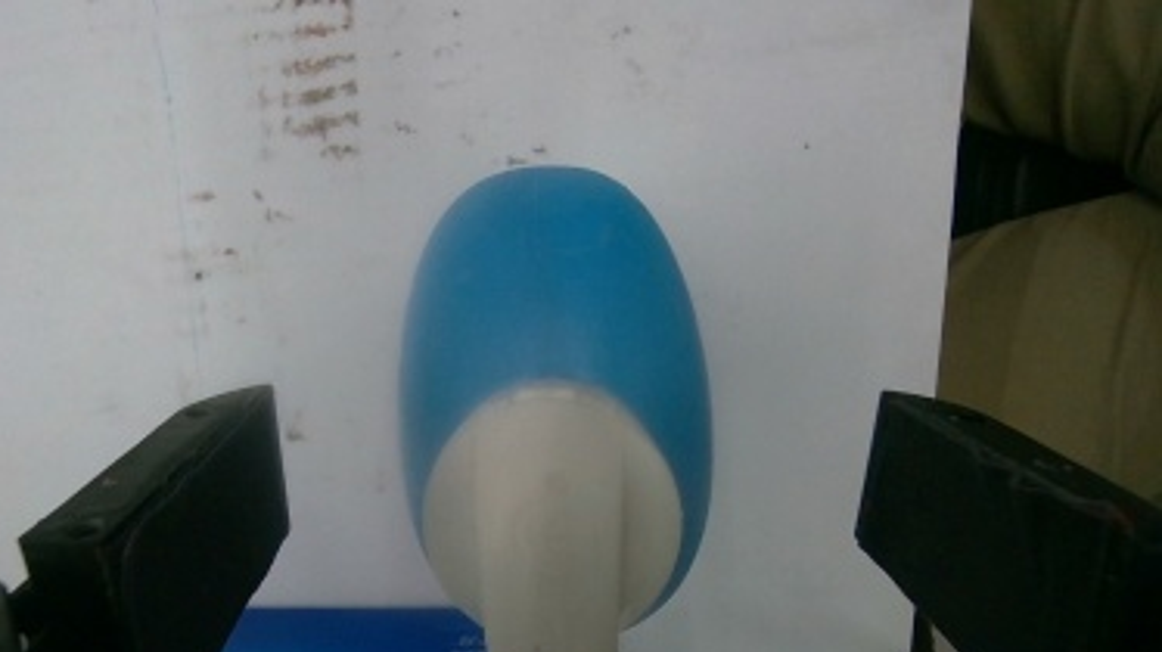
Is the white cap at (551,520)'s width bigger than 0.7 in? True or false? True.
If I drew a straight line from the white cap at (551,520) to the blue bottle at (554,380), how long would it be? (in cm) 2.1 cm.
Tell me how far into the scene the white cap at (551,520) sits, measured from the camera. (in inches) 3.1 in.
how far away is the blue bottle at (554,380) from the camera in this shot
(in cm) 9.2 cm.
